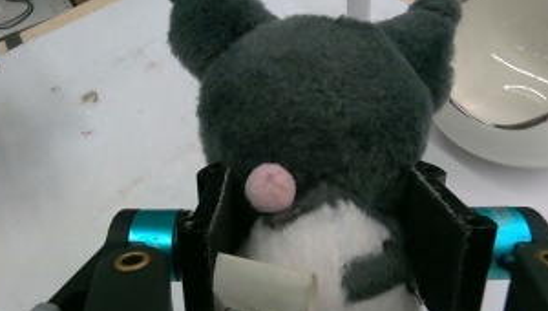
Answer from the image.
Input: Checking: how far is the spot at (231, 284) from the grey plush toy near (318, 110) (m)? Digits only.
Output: 0.035
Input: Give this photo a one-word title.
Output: Plush
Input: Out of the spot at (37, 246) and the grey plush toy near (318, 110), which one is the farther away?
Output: spot at (37, 246)
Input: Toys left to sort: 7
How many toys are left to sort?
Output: There are 7 toys left to sort.
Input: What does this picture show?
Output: A dark grey and white stuffed toy with a pink nose is between two black gripper jaws above a white surface, with part of a white dish at the right.
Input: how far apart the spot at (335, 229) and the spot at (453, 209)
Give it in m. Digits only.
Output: 0.023
